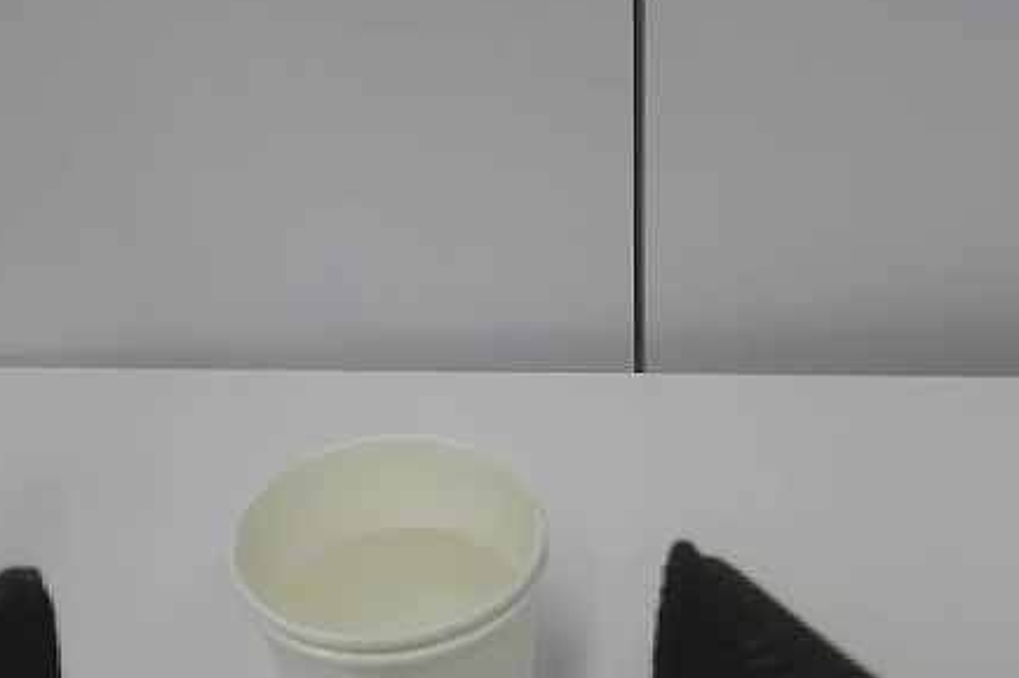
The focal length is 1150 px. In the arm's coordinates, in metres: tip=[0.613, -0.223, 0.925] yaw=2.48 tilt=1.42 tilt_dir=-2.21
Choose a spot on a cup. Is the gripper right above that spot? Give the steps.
Cup: at (390, 557)
Spot straight below the gripper: below the image
Gap right in the image ≈ -0.001 m
Gap up in the image ≈ 0.136 m
Image right, in the arm's axes = (cos(yaw), sin(yaw)) = (cos(2.48), sin(2.48)) = (-0.789, 0.614)
Image up, in the arm's axes = (-sin(yaw), cos(yaw)) = (-0.614, -0.789)
Move = gap right × image right + gap up × image up = -0.001 × (-0.789, 0.614) + 0.136 × (-0.614, -0.789) = (-0.083, -0.108) m
Target = tip + move = (0.613, -0.223) + (-0.083, -0.108) = (0.530, -0.331) m
Length of the move = √((-0.083)² + (-0.108)²) = 0.136 m
Lined up (within 0.02 m)? 0.136 ≥ 0.02, so no
